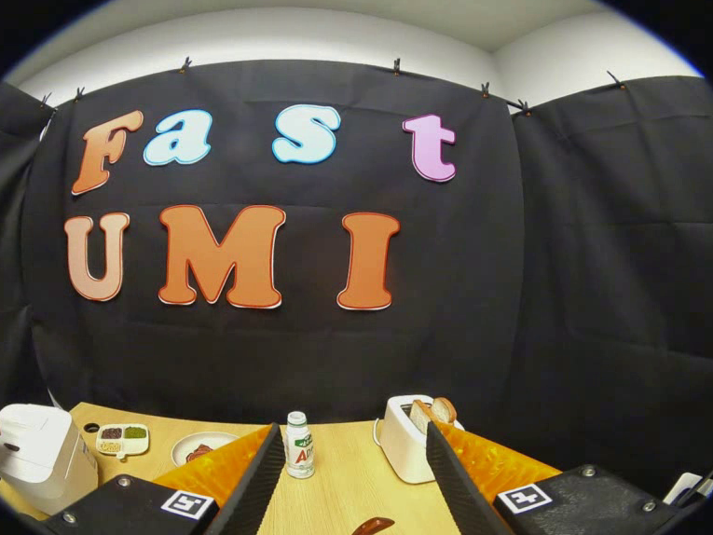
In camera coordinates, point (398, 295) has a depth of 85.4 cm.
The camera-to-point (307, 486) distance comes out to 45.8 cm.
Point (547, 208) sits 87.5 cm from the camera.
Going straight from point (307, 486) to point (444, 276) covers 74.3 cm.
